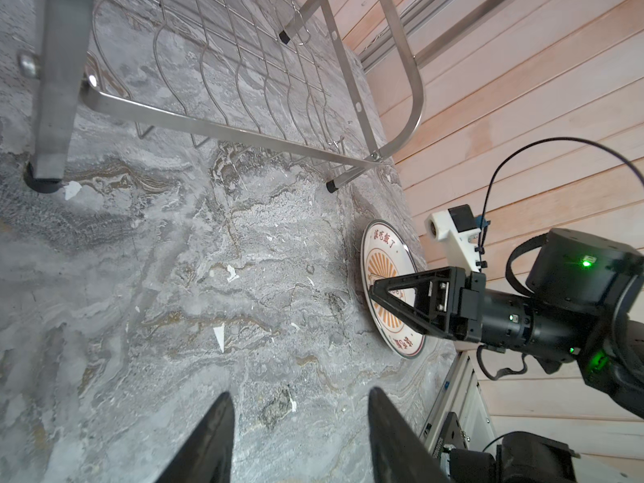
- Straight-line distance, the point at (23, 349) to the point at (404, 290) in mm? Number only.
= 314
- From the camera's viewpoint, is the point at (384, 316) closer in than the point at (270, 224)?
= no
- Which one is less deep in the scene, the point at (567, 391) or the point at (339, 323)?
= point at (339, 323)
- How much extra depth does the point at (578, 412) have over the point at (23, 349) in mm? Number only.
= 450
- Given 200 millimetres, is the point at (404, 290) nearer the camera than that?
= no
